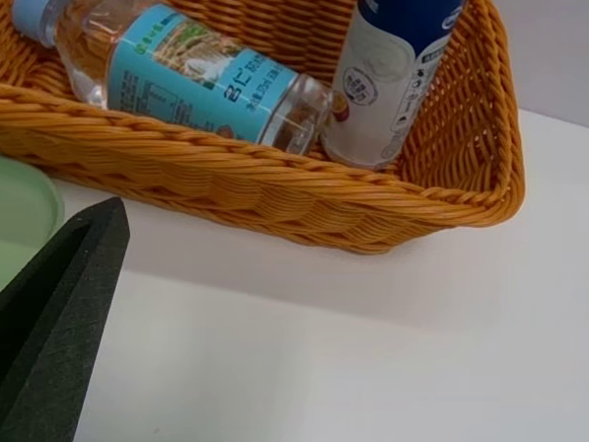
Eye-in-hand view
1. How far away does the spot at pixel (246, 213) sit from the point where this was shot? Give it in millimeters.
338 mm
2. The spot at pixel (235, 167): less than 600 mm from camera? (Y/N)
Y
3. How far is the spot at pixel (19, 146) from me, looking through this camera? Give it in millimeters.
314 mm
4. Give the depth of the spot at pixel (105, 2) relative to the camera. Give it in millimeters.
334 mm
5. What's the depth of the spot at pixel (229, 415) in this frame? Give it in millimeters.
288 mm
6. What's the distance from my viewpoint to the spot at pixel (582, 133)? Give it in millimeters.
481 mm
7. what depth is the spot at pixel (349, 274) at
Give it in millimeters.
351 mm
